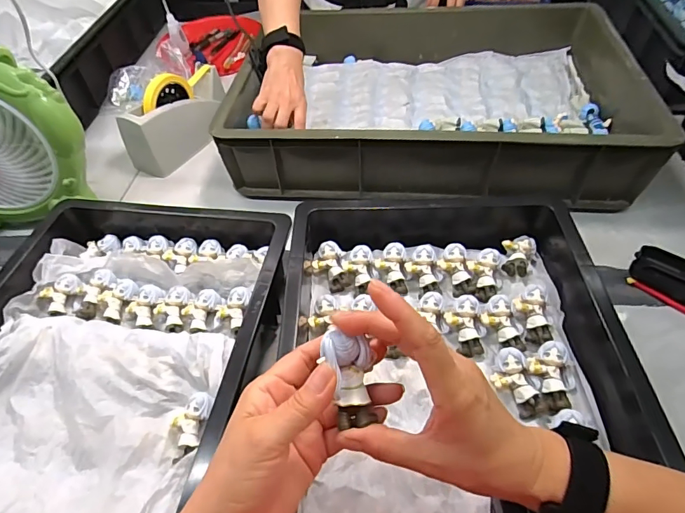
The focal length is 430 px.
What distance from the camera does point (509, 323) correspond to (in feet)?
1.457

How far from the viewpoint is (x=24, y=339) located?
429mm

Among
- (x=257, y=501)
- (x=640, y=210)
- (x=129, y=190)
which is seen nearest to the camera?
(x=257, y=501)

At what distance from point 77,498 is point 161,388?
0.105m

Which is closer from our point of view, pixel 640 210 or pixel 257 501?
pixel 257 501

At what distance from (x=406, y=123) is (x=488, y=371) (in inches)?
17.13

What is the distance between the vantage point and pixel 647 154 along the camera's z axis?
521 millimetres

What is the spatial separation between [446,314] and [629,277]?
237 millimetres

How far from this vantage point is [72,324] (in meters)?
0.444

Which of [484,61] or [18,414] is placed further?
[484,61]

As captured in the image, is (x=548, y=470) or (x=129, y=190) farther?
(x=129, y=190)

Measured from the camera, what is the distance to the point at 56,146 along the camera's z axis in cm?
52.9

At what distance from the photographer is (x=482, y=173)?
1.941 feet

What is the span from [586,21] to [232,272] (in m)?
0.693

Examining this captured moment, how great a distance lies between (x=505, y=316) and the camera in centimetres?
44.8

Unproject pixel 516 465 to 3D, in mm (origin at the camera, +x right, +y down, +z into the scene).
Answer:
(102, 122, 256)

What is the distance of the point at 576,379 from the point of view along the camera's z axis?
0.413 metres

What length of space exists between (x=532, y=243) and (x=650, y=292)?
0.458 feet

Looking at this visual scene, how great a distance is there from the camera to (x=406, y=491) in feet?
1.190

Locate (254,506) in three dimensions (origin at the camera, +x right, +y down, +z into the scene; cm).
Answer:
(-4.7, 13.3, 22.7)

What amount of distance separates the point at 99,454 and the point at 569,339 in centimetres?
46.0

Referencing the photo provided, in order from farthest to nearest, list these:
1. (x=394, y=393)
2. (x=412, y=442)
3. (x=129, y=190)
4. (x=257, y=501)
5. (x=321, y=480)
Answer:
(x=129, y=190)
(x=321, y=480)
(x=394, y=393)
(x=412, y=442)
(x=257, y=501)

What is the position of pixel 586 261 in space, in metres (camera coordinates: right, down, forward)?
(0.244, 0.005, 0.439)
